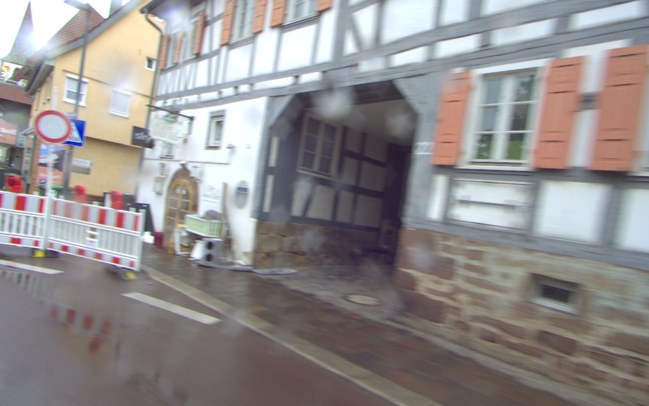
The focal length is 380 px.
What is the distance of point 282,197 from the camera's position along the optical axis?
27.2ft

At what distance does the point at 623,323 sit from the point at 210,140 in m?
8.81

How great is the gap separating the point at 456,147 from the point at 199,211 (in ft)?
22.5

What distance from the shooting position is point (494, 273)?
4.56 m

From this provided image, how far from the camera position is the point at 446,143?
5139 mm

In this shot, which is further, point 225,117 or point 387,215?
point 387,215

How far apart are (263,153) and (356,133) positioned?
2725 millimetres

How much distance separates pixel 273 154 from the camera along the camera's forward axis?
8.10 metres

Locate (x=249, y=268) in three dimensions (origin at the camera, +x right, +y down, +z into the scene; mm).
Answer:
(-1573, 1314, 7803)

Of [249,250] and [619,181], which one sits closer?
[619,181]

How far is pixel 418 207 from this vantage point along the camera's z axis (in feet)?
17.7

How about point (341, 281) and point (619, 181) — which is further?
point (341, 281)

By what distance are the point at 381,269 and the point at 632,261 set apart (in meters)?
6.33

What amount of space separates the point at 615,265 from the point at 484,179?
1629 millimetres

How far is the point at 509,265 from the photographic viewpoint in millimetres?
4450

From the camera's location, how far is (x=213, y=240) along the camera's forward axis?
787cm

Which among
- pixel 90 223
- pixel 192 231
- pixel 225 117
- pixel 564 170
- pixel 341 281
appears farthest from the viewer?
pixel 225 117

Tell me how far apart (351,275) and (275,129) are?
357cm

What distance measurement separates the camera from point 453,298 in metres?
4.86

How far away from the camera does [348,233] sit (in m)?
9.65

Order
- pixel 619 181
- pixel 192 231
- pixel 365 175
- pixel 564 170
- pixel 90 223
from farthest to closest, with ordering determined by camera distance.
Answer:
pixel 365 175 > pixel 192 231 > pixel 90 223 > pixel 564 170 > pixel 619 181

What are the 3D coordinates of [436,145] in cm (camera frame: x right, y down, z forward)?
(155, -76, 524)

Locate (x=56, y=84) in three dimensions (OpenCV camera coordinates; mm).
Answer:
(-11929, -5076, 16864)
